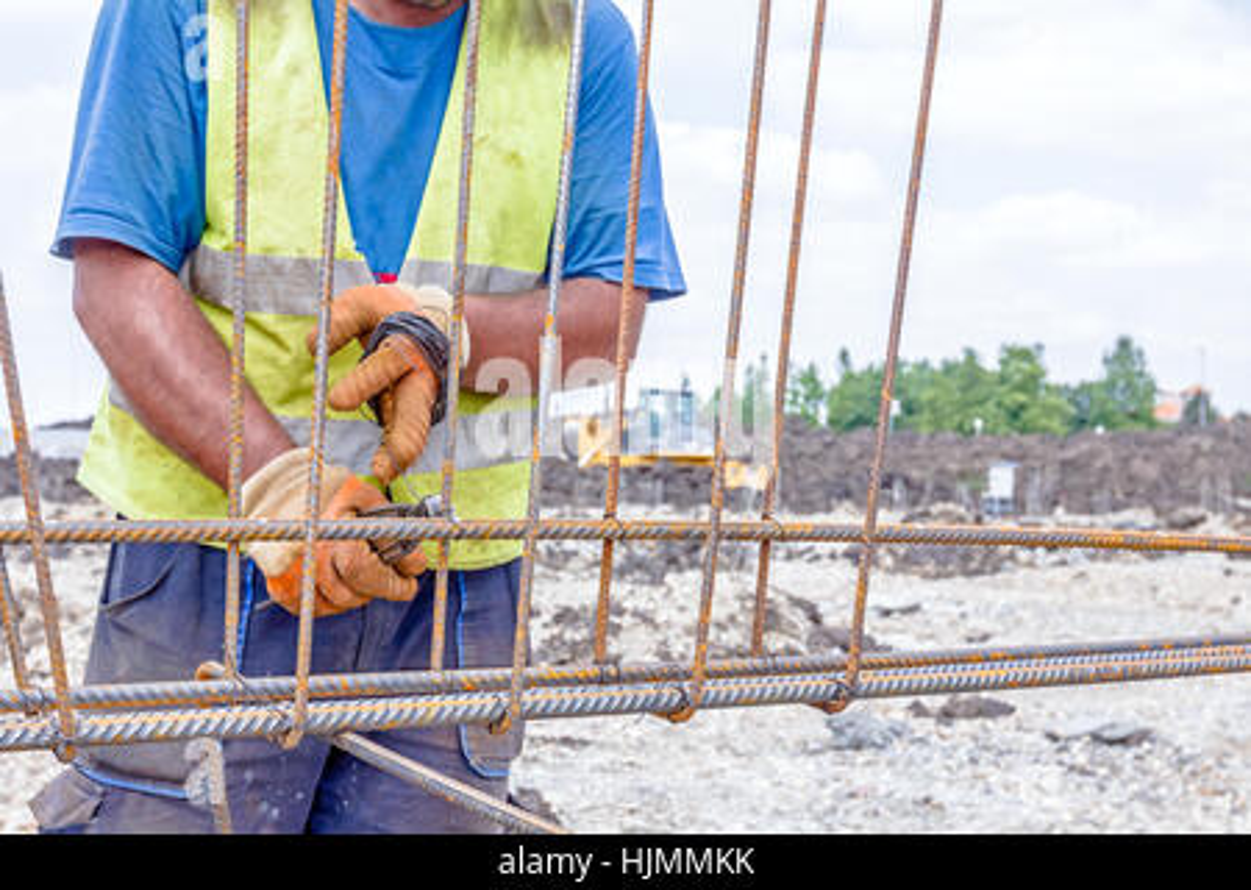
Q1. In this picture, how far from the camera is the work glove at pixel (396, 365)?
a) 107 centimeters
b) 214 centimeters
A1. b) 214 centimeters

